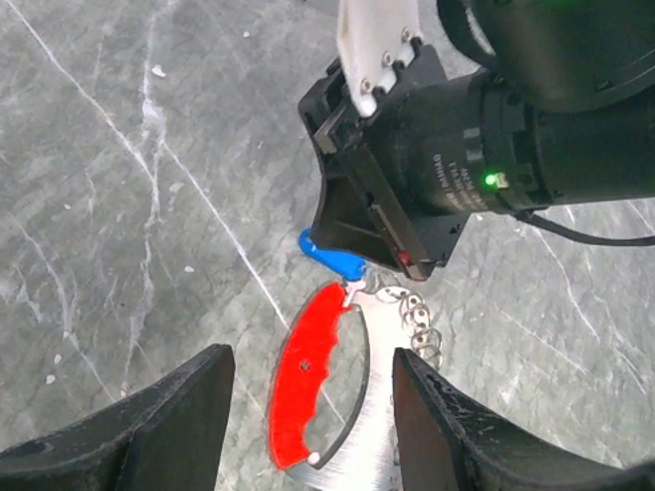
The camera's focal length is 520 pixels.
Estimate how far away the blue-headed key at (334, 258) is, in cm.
33.0
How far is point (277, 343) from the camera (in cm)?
31.0
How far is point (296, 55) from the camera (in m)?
0.389
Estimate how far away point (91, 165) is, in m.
0.305
